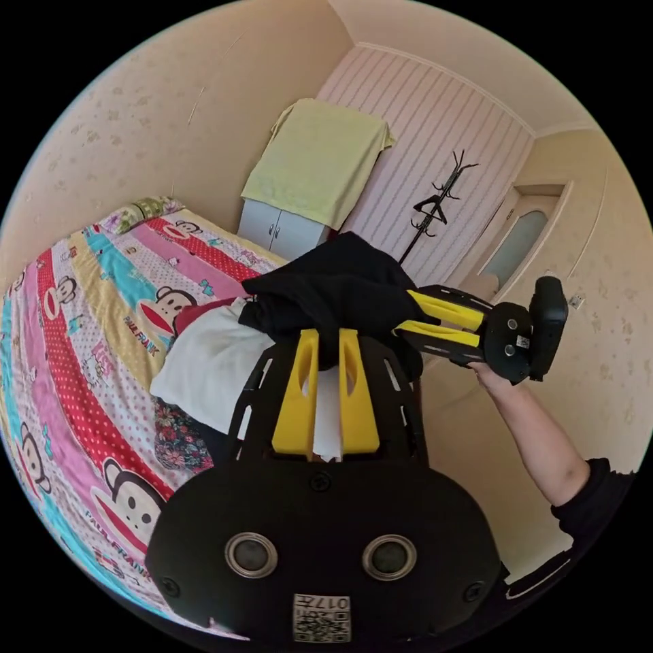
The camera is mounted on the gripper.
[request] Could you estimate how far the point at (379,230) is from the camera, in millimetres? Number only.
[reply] 1729
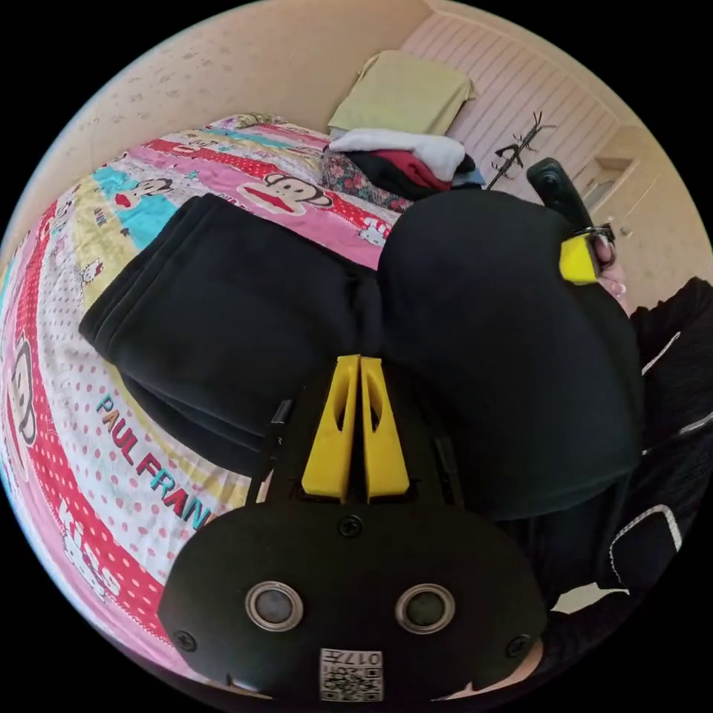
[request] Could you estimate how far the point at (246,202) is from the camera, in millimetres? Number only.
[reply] 288
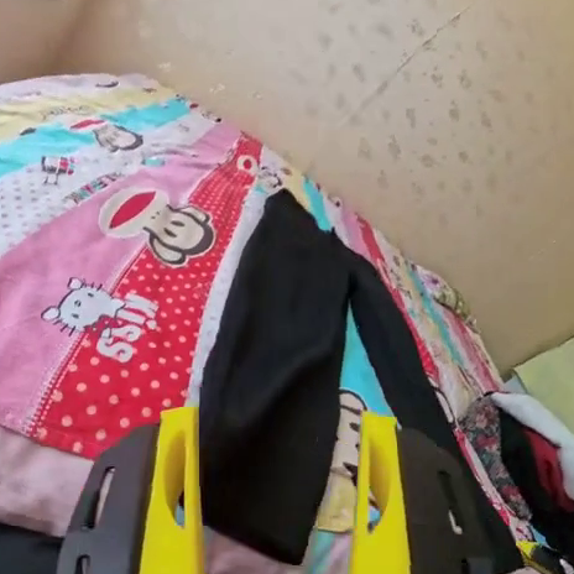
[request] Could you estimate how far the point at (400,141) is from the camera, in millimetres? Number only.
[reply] 1506
